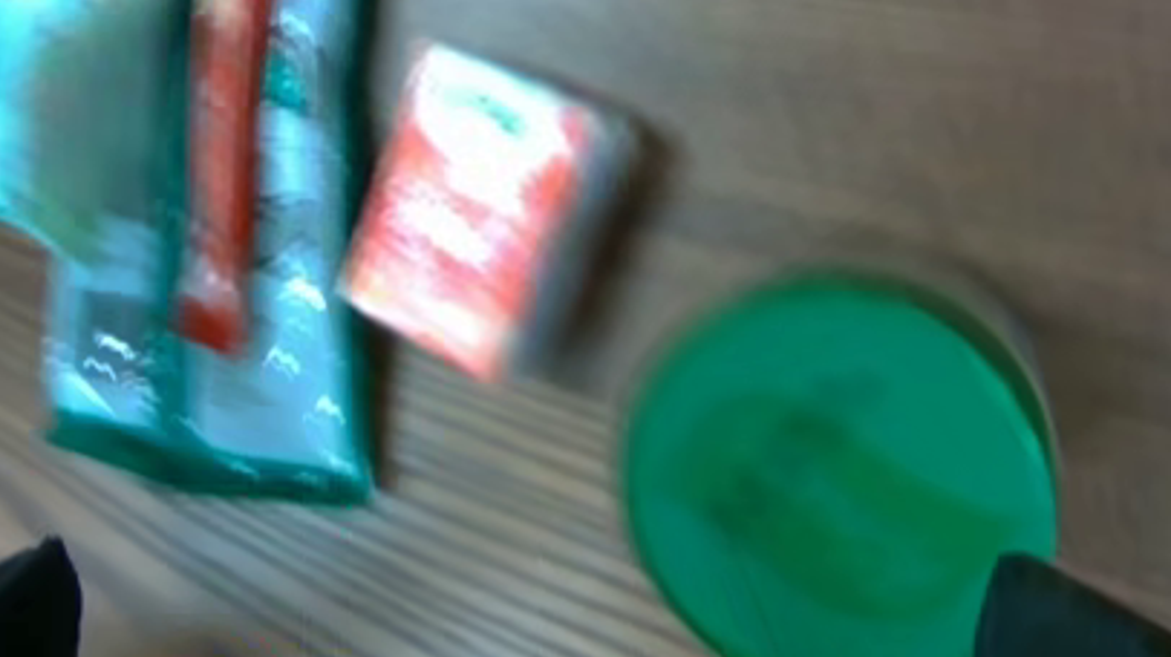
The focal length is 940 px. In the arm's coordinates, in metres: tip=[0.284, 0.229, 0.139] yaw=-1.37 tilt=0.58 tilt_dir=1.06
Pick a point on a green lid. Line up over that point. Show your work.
Green lid: at (840, 476)
Spot straight below the gripper: (702, 450)
Error right in the image ≈ 0.022 m
Error up in the image ≈ -0.002 m
Image right, in the arm's axes = (cos(yaw), sin(yaw)) = (cos(-1.37), sin(-1.37)) = (0.199, -0.980)
Image up, in the arm's axes = (-sin(yaw), cos(yaw)) = (0.980, 0.199)
Move = error right × image right + error up × image up = 0.022 × (0.199, -0.980) + (-0.002) × (0.980, 0.199) = (0.002, -0.022) m
New position = tip + move = (0.284, 0.229) + (0.002, -0.022) = (0.286, 0.207) m
Distance to move = √(0.002² + (-0.022)²) = 0.022 m
Lined up before moving (within 0.02 m)? 0.022 ≥ 0.02, so no
